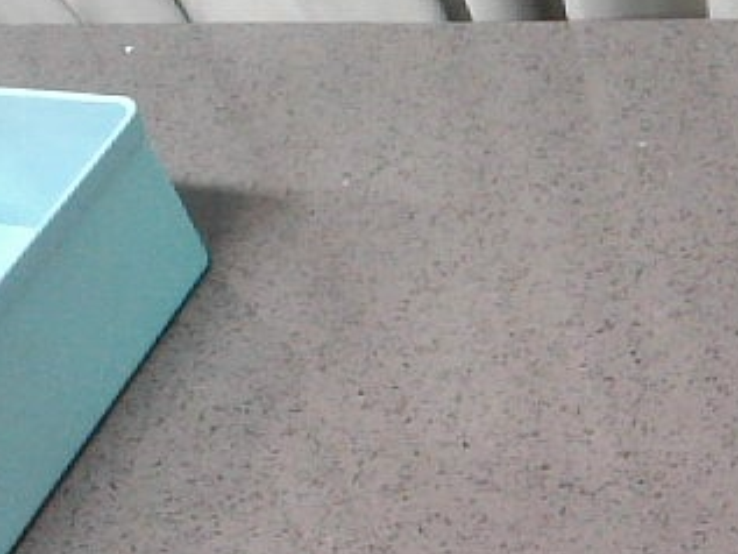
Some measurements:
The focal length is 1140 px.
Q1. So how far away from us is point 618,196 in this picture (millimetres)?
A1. around 553 mm

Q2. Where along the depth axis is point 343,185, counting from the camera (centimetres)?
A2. around 62.9 cm

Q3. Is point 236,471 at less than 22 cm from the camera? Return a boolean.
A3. false

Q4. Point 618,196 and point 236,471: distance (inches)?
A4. around 8.8 in

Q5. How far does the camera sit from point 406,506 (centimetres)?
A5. around 47.4 cm

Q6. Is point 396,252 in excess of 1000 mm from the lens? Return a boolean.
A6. false

